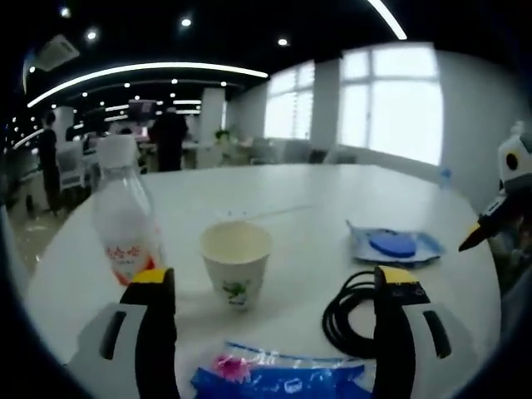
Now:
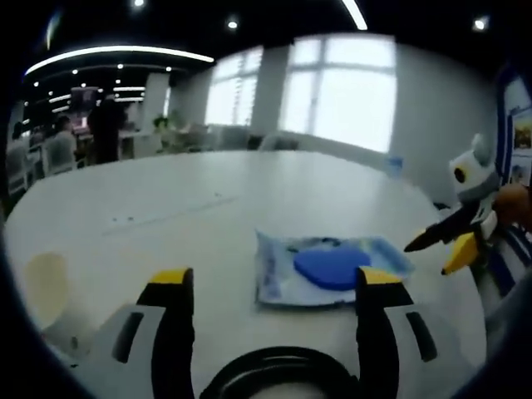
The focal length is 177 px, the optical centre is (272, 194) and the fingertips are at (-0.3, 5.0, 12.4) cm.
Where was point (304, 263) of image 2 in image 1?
[376, 241]
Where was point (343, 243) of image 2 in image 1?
[399, 234]
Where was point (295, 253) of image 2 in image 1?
[369, 236]
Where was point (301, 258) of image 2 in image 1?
[374, 239]
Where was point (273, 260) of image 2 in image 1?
[359, 239]
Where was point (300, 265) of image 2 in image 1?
[374, 242]
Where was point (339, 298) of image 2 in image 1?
[399, 260]
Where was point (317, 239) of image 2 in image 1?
[382, 230]
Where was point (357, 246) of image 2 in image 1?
[408, 235]
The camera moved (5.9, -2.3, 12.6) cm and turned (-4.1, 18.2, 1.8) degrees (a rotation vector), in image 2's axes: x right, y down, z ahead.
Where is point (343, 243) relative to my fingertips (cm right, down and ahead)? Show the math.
Match in image 1: (399, 234)
Lens distortion: too large to triangulate
Depth ≈ 25.3 cm
Right of the camera ≈ 11.1 cm
Down from the camera ≈ 7.7 cm
From the fingertips = (right, down, depth) − fingertips = (11.1, 7.7, 25.3) − (-0.3, 5.0, 12.4) = (11.4, 2.7, 12.9) cm
Between the fingers? no
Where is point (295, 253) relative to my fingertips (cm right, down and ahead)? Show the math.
Match in image 1: (369, 236)
Lens distortion: too large to triangulate
Depth ≈ 21.5 cm
Right of the camera ≈ 2.9 cm
Down from the camera ≈ 7.5 cm
From the fingertips = (right, down, depth) − fingertips = (2.9, 7.5, 21.5) − (-0.3, 5.0, 12.4) = (3.2, 2.5, 9.1) cm
Between the fingers? no
